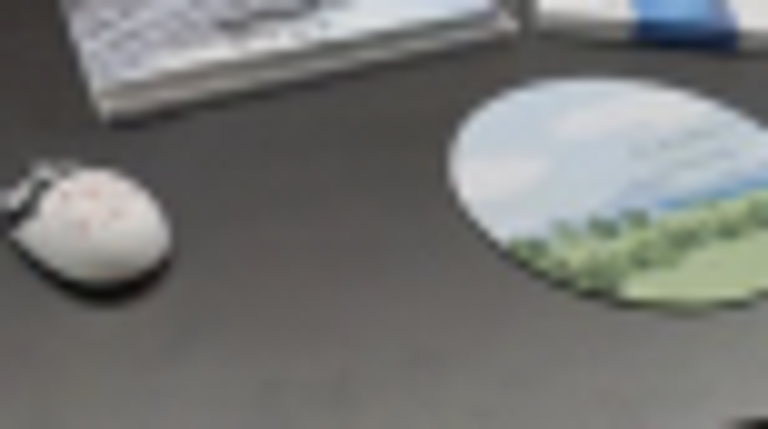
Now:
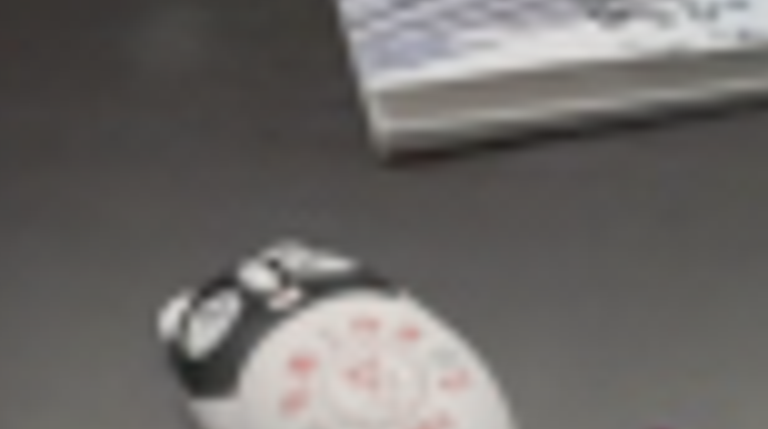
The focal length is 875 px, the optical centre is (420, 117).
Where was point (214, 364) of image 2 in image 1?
[24, 210]
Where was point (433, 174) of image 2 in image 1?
[133, 132]
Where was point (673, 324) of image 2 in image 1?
[257, 185]
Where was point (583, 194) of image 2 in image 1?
[215, 133]
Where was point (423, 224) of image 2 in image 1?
[127, 155]
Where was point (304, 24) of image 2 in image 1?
[56, 63]
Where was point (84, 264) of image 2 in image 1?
out of view
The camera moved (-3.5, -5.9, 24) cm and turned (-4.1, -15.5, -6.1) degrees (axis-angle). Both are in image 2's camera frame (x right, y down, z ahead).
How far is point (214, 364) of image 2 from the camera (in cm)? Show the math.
Same point in image 1: (24, 210)
Lens distortion: too large to triangulate
Estimated depth ≈ 20.4 cm
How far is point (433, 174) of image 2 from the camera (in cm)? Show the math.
Same point in image 1: (133, 132)
Lens distortion: too large to triangulate
Estimated depth ≈ 30.3 cm
